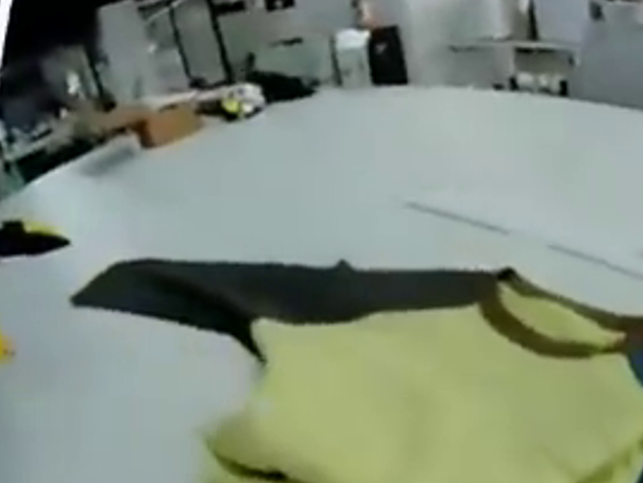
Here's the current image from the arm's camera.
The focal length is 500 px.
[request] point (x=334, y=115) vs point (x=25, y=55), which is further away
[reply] point (x=25, y=55)
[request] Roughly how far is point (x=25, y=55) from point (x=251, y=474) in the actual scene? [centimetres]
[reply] 612.2
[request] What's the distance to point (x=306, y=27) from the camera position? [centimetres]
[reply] 333.6
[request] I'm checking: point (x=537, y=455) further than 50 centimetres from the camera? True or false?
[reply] False
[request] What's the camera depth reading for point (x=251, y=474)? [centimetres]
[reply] 20.7
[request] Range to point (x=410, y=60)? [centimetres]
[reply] 282.5
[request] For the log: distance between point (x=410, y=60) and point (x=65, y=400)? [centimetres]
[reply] 282.8
